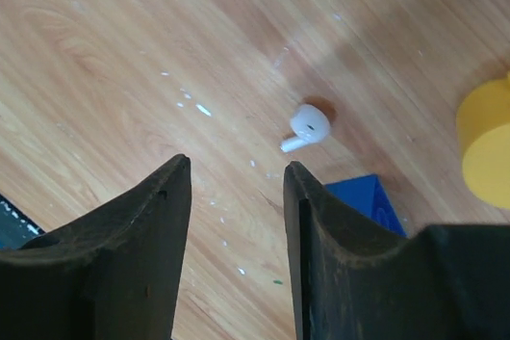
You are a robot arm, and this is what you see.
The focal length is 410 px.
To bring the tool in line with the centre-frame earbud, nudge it right.
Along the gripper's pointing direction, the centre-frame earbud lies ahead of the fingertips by thirty-two millimetres.
